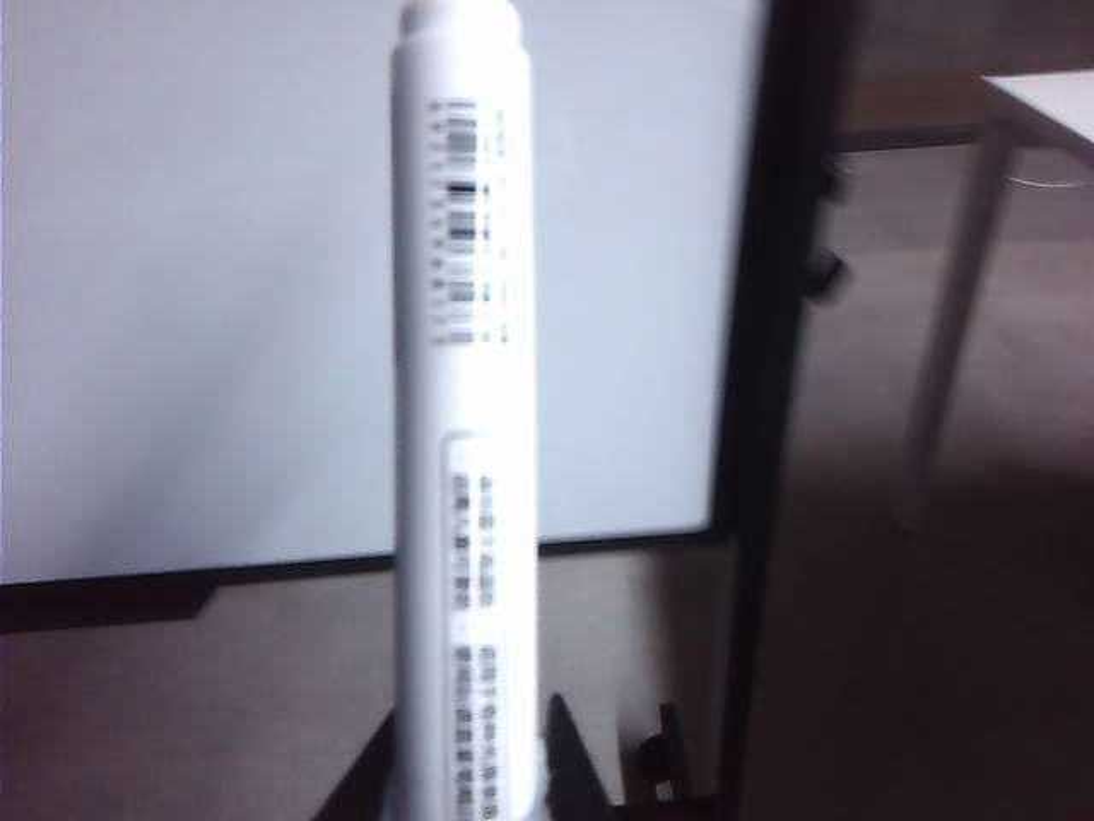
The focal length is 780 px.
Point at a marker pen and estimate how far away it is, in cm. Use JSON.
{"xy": [464, 428], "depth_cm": 7.5}
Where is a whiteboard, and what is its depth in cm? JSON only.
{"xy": [205, 307], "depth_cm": 38.7}
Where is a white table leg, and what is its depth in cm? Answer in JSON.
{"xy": [958, 291], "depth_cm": 120.8}
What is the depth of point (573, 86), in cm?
33.3
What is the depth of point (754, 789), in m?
1.072
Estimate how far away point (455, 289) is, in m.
0.075
